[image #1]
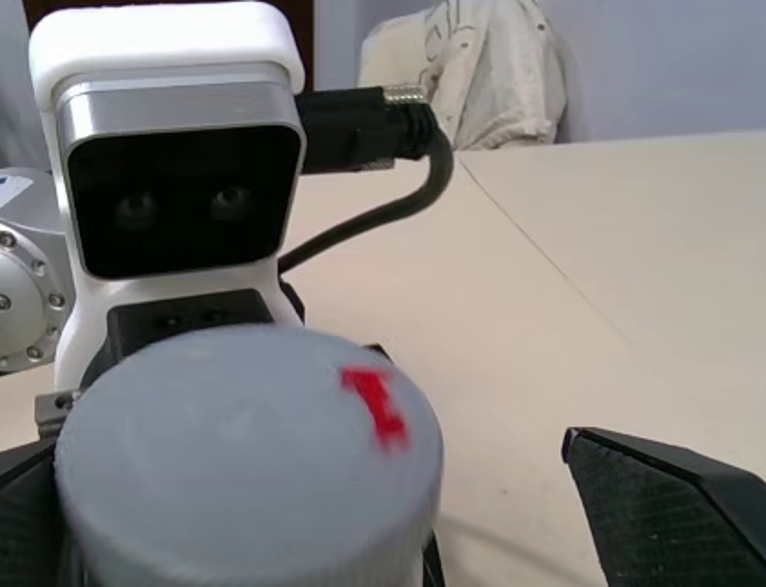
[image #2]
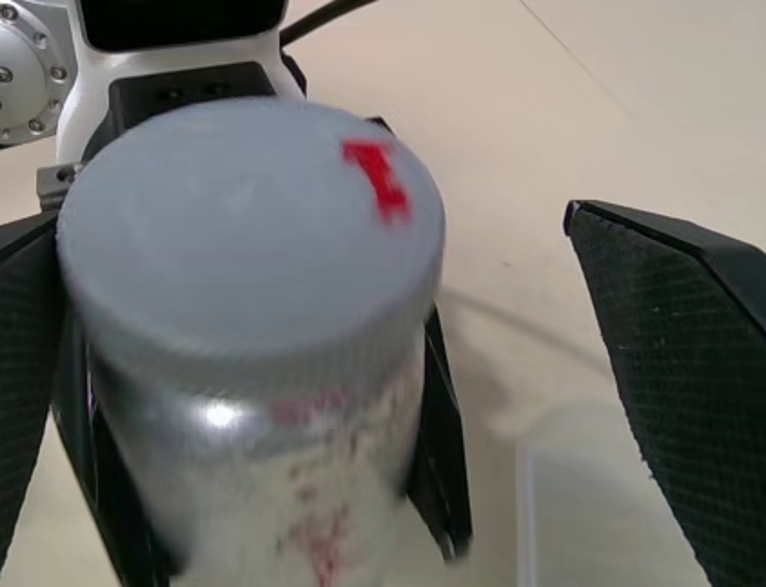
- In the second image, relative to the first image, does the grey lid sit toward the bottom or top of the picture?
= top
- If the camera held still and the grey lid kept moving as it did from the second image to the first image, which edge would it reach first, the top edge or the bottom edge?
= the bottom edge
